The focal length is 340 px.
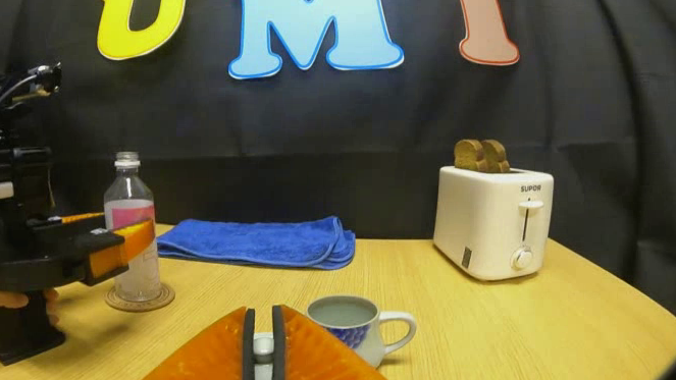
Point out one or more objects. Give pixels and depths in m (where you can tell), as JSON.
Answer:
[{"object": "white toaster", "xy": [494, 222], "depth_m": 0.392}, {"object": "wooden table", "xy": [524, 364]}, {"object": "lidless white teapot", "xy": [354, 320]}, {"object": "small white teapot lid", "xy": [264, 349]}, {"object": "folded blue towel", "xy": [264, 240], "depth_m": 0.532}]

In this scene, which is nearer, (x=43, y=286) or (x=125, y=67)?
(x=43, y=286)

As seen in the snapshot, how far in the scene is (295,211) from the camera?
2.075 feet

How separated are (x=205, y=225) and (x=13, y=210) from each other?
0.44 m

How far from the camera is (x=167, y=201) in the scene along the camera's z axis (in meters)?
0.64

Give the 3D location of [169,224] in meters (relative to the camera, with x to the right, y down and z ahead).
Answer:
(-0.367, 0.093, 0.649)

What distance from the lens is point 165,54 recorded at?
57.0 cm

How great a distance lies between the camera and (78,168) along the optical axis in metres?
0.59

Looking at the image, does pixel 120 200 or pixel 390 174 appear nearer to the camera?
pixel 120 200

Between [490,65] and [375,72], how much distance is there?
257 mm

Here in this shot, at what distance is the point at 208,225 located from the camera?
0.58m

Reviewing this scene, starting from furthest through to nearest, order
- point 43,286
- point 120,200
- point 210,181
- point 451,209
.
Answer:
point 210,181
point 451,209
point 120,200
point 43,286

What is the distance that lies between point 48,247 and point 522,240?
1.686 ft

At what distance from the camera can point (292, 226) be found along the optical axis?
2.006ft

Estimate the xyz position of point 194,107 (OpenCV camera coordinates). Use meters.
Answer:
(-0.286, -0.190, 0.592)

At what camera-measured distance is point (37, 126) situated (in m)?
0.56

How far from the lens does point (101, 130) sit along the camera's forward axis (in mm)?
588

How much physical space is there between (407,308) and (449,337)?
0.253ft
